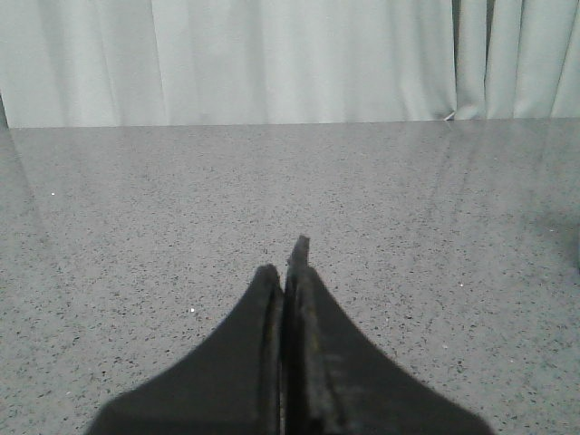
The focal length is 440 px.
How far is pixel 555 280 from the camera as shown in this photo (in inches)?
15.14

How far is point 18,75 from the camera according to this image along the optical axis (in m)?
0.784

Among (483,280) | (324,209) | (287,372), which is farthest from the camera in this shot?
(324,209)

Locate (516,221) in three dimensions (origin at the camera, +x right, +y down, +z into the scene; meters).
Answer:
(0.240, 0.026, 0.478)

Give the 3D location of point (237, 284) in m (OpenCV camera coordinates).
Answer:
(-0.046, 0.076, 0.389)

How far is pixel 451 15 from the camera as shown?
729 mm

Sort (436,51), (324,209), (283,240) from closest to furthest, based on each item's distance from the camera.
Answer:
(283,240) → (324,209) → (436,51)

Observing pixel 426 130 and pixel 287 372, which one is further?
pixel 426 130

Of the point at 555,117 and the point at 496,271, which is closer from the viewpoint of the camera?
the point at 496,271

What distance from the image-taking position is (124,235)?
469 mm

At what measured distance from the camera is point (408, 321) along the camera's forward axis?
34.2cm

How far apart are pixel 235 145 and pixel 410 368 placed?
0.486 meters

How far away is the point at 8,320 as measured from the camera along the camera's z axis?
35.3 centimetres

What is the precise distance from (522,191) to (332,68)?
0.387m

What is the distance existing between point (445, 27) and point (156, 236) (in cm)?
58.0

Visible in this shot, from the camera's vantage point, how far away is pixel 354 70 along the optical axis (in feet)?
2.575

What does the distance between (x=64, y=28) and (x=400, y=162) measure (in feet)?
1.958

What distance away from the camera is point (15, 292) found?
38.6cm

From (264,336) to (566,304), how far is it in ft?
1.175

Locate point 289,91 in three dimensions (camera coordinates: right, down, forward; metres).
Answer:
(-0.002, -0.192, 0.803)

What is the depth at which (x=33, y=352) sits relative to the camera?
32.1cm

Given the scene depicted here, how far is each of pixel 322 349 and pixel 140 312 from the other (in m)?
0.315

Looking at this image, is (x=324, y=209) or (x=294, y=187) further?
(x=294, y=187)
